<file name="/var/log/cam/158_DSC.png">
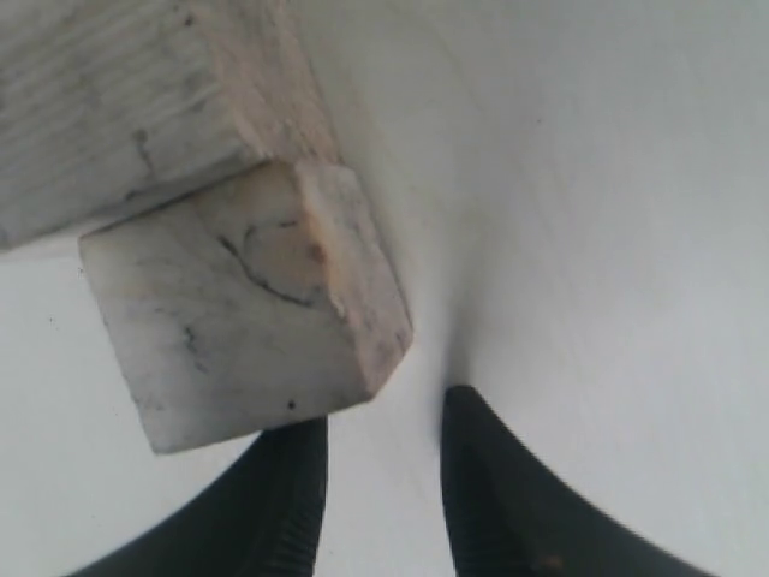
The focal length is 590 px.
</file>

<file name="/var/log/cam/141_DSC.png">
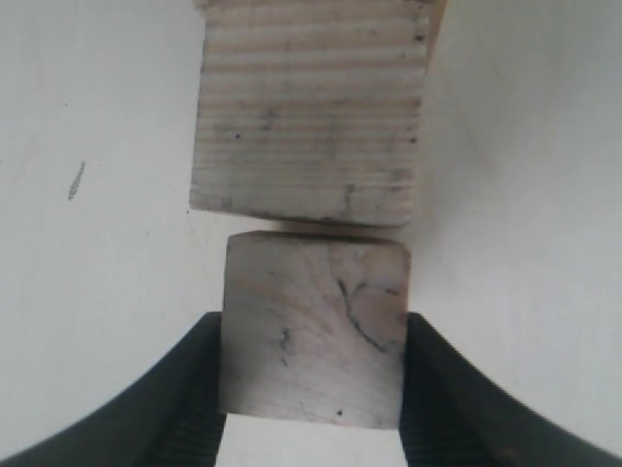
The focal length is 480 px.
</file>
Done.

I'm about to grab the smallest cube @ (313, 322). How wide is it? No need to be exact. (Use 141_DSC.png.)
around 37 mm
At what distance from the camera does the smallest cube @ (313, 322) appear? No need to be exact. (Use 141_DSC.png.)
around 95 mm
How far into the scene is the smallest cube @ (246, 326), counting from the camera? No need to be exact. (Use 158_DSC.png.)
around 86 mm
